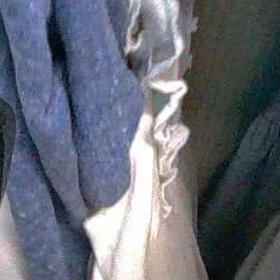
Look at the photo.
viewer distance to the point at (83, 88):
14.8 centimeters
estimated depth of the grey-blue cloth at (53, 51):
14.1 centimeters
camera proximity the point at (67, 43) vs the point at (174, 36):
the point at (67, 43)
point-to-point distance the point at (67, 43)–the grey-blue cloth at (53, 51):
0.6 centimeters
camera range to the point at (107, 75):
15.0 centimeters
